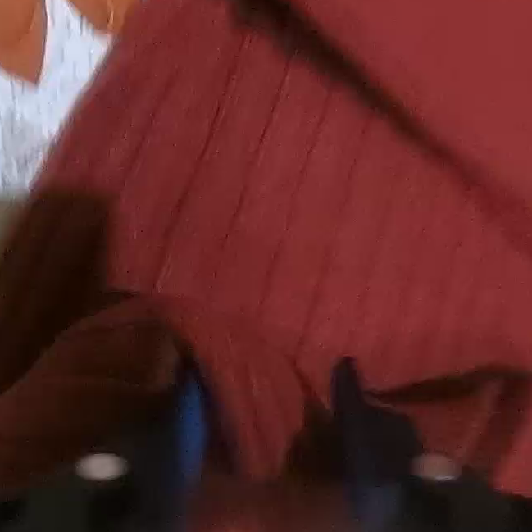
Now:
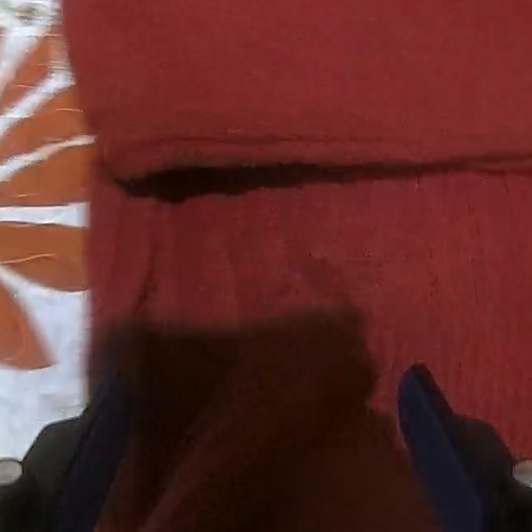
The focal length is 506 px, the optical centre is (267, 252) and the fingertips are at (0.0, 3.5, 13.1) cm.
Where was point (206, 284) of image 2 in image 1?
[222, 113]
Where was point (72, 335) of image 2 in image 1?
[72, 73]
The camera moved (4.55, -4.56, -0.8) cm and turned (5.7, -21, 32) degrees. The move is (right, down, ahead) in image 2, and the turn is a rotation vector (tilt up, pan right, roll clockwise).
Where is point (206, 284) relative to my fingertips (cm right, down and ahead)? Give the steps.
Match in image 1: (222, 113)
Lens distortion: small
Corrected for the turn = (222, 113) rotated by (-5.7, 21, -32) degrees = (347, 156)
Disparity in x = 347 - 206 = 141 px
Pixels from centre = 347 - 267 = 80 px
Depth = (focal length * move right - pixels from centre * move ahead) / disparity = (506 * 4.55 - 80 * (-0.8)) / 141 = (2302.3 - (-64)) / 141 = 2366.3 / 141 = 16.8 cm
Right of the camera = (x - centre x) * depth / focal length = (206 - 267) * 16.8 / 506 = -2.0 cm
Down from the camera = (y - centre y) * depth / focal length = (284 - 252) * 16.8 / 506 = 1.1 cm
Offset = (right, down, depth) - fingertips = (-2.0, 1.1, 16.8) - (0.0, 3.5, 13.1) = (-2.0, -2.4, 3.7) cm
Between the fingers? no
